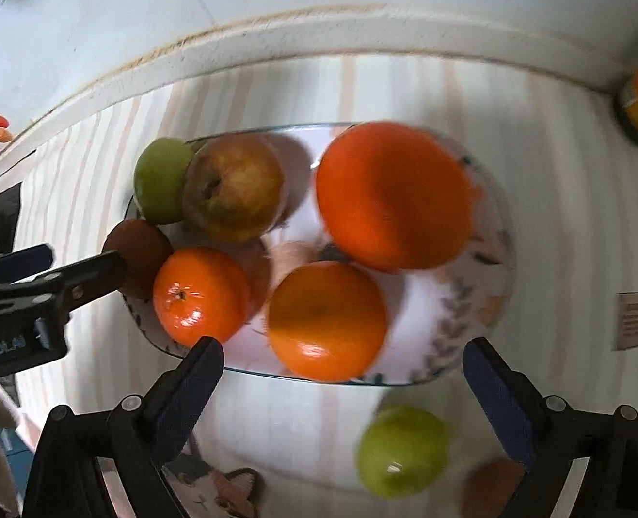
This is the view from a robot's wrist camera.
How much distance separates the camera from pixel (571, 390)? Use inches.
Pixel (571, 390) appears at a camera distance of 5.8 inches.
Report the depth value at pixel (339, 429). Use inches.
From the lens, pixel (339, 429) is about 7.0 inches away.
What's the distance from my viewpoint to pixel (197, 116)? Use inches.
The distance between the lens and pixel (197, 116) is 9.2 inches.
